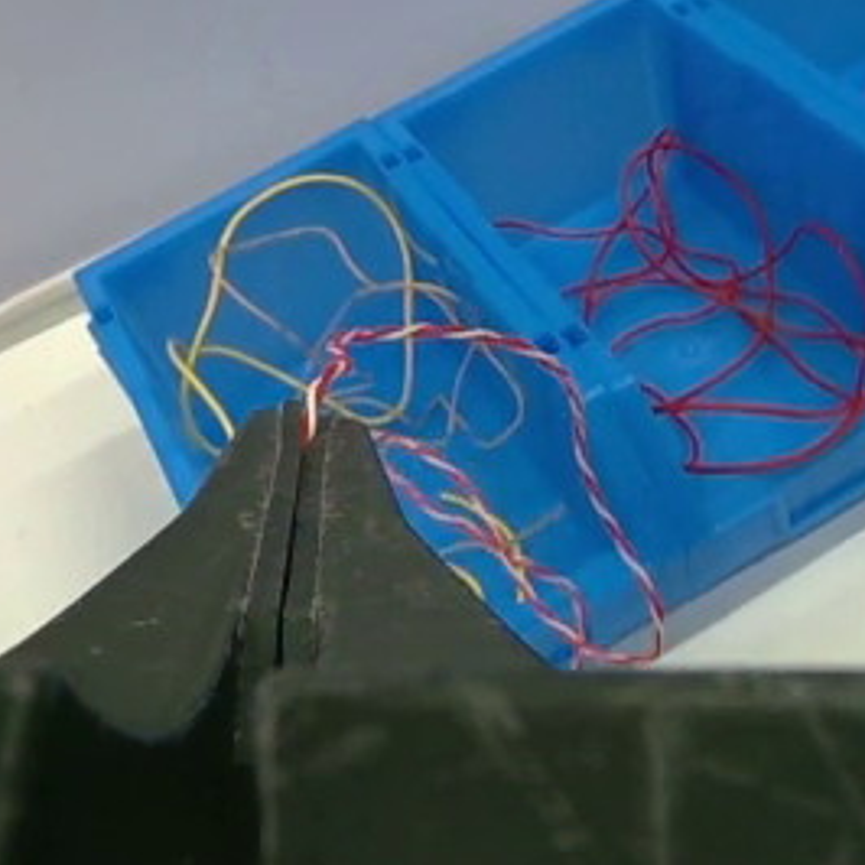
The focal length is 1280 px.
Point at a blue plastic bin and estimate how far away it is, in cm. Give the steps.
Position in the image: (534, 131)
Edge pixels: (575, 17), (863, 493)
Size in pixels = sqrt((863 - 575)^2 + (493 - 17)^2) = 556 px
Physical size: about 24.8 cm
Depth = focal length * physical size / size in pixels = 1280 * 24.8 / 556 = 57.1 cm
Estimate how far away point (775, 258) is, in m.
0.578
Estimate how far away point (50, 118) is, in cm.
68.9
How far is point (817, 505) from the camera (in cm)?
48.3
